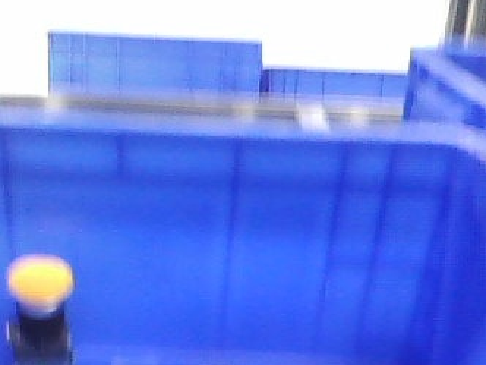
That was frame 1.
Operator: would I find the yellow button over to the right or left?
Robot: left
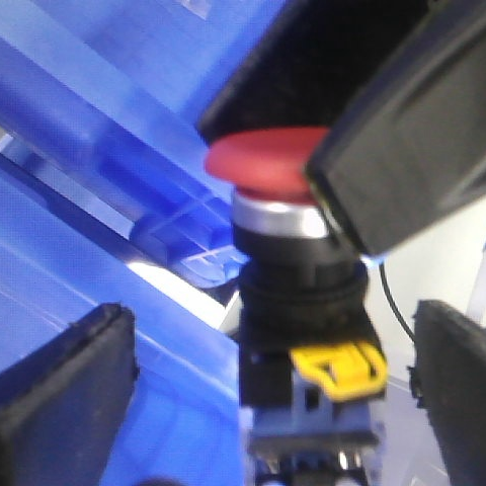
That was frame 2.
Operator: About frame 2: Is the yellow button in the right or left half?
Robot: right
